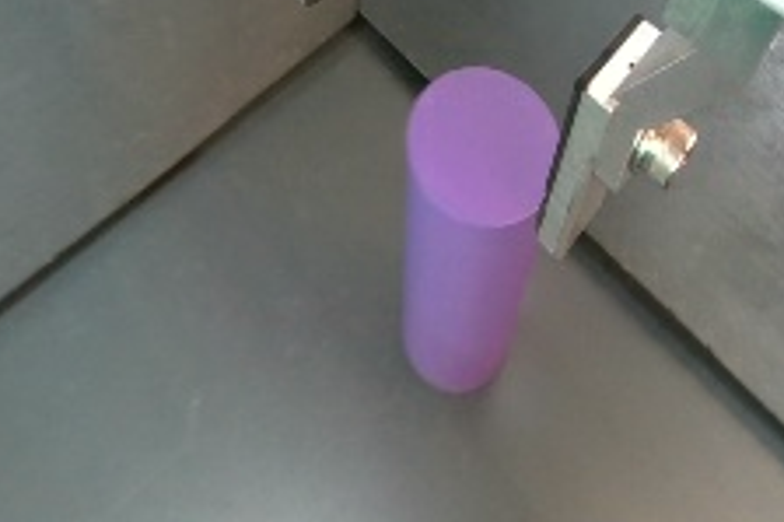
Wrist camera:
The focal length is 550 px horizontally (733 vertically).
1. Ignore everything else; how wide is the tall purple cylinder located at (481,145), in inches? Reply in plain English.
Maybe 1.6 inches.
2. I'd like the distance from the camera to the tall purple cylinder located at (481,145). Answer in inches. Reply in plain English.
Somewhere near 6.9 inches.
